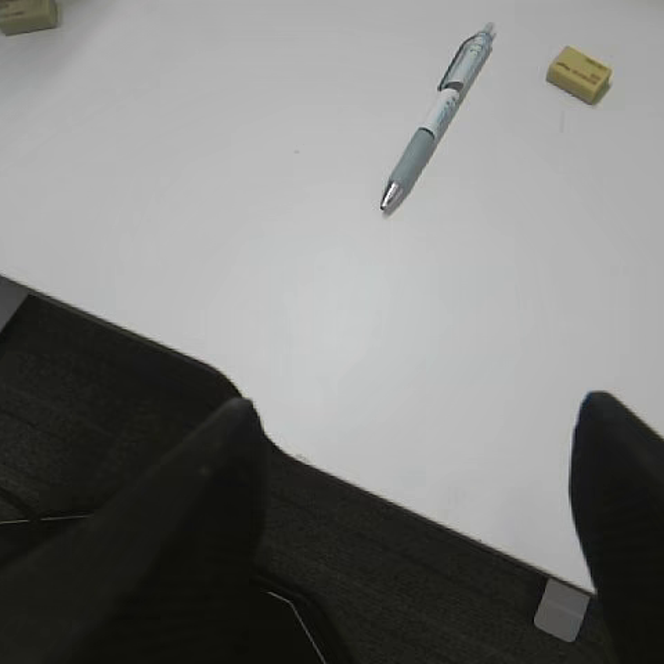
Q: How far is the fingertip position from the blue-grip pen at (436, 123) in millimeters?
A: 293
